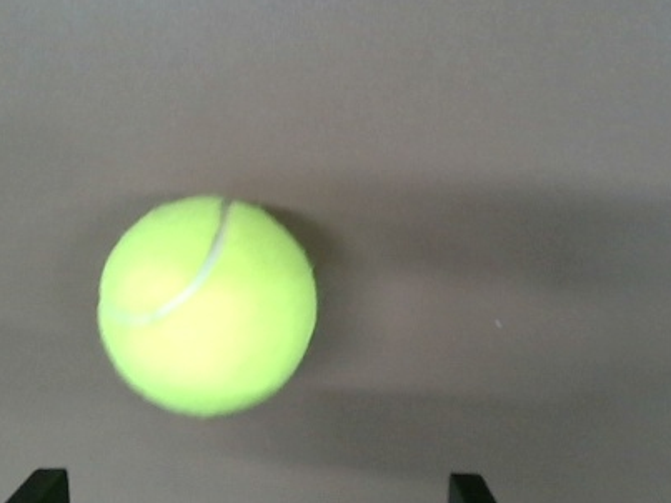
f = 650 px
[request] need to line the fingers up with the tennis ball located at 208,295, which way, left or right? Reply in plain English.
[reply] Measured against the claw, the tennis ball located at 208,295 lies left.
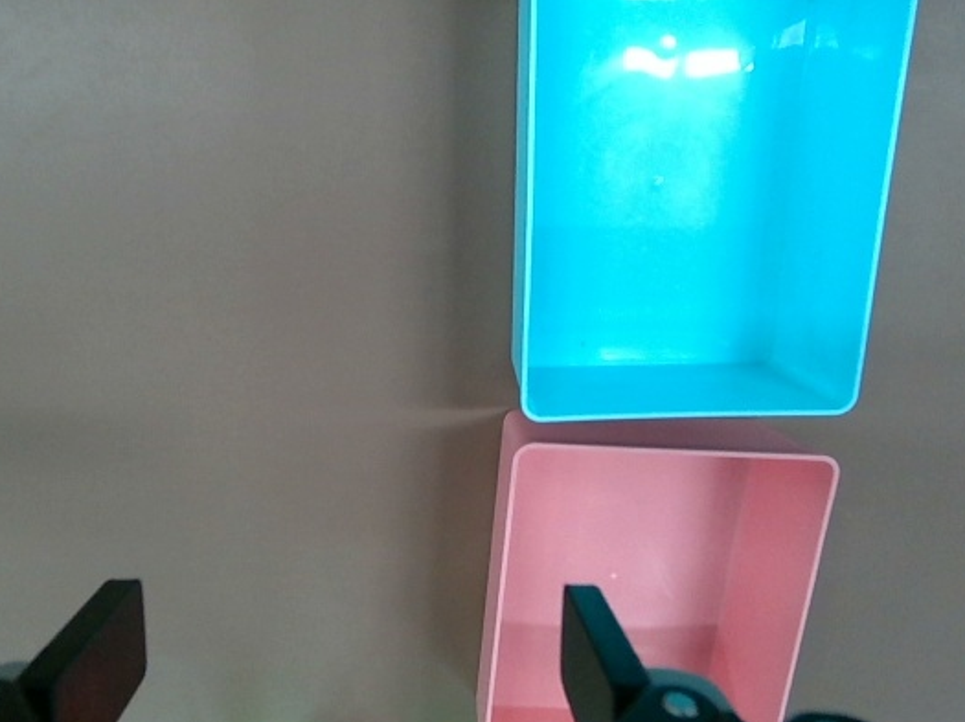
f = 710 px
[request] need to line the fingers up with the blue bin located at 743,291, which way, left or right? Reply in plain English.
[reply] Measured against the claw, the blue bin located at 743,291 lies right.
